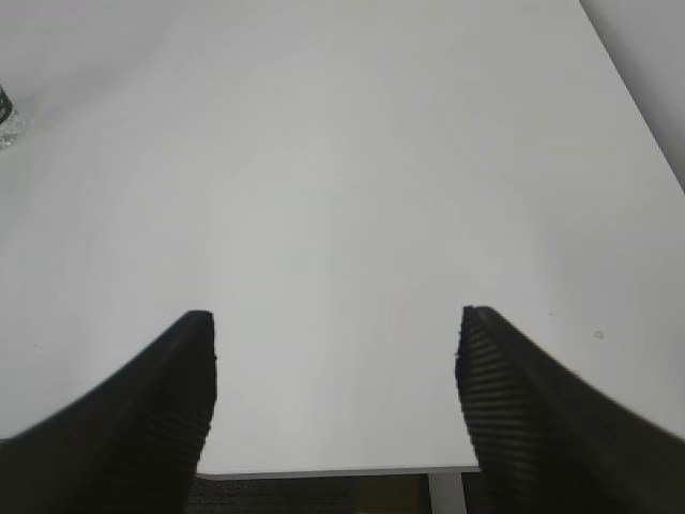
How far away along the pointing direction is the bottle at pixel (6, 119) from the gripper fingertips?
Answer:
~353 millimetres
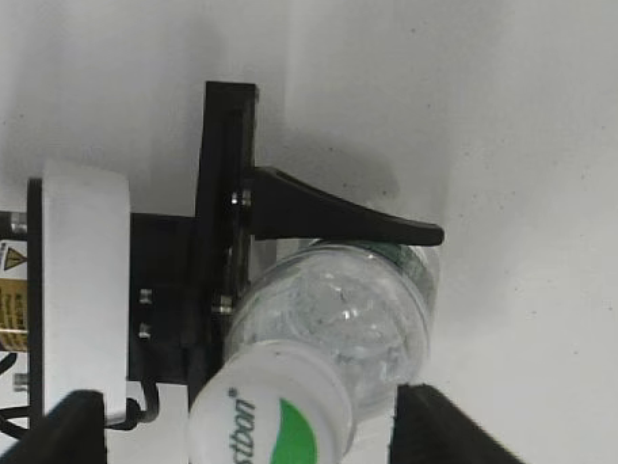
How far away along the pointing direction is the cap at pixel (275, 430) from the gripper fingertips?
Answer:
~16 millimetres
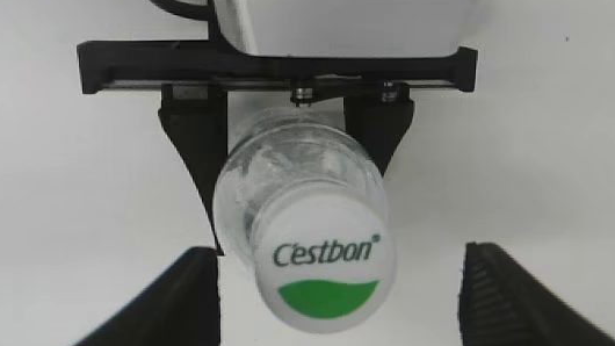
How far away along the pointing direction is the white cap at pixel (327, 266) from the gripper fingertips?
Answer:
~12 millimetres
